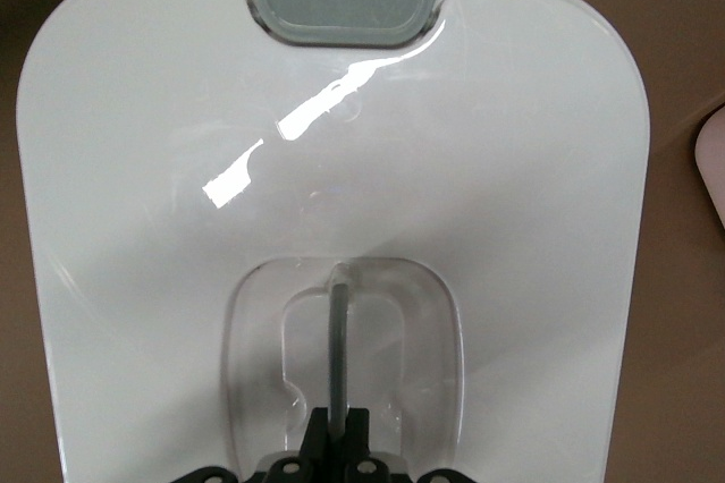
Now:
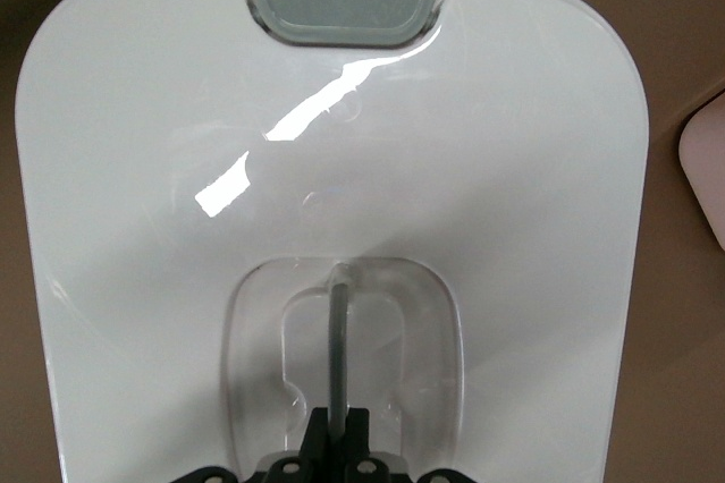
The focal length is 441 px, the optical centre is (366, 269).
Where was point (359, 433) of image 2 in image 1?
on the gripper
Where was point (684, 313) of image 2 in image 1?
[695, 316]
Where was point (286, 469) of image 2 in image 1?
on the gripper
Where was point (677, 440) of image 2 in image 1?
[683, 444]
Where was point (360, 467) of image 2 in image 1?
on the gripper
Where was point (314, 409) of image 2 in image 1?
on the gripper
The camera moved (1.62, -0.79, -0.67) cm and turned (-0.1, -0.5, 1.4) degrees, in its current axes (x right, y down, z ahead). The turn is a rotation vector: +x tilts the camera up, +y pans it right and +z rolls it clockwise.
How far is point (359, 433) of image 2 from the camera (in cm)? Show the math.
Match in image 1: it moves with the camera, so can't triangulate
Depth by eye: about 13.9 cm
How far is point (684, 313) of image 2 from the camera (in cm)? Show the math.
Match in image 1: (695, 316)
Lens distortion: small
With the camera's turn undone = (695, 316) rotated by (0.1, 0.5, -1.4) degrees = (702, 307)
Parallax in x = 702 - 684 = 18 px
Pixels from centre = 702 - 366 = 336 px
Depth = (focal length * move right - pixels from centre * move ahead) / parallax = (441 * 1.62 - 336 * (-0.67)) / 18 = (714.42 - (-225.12)) / 18 = 939.54 / 18 = 52.2 cm
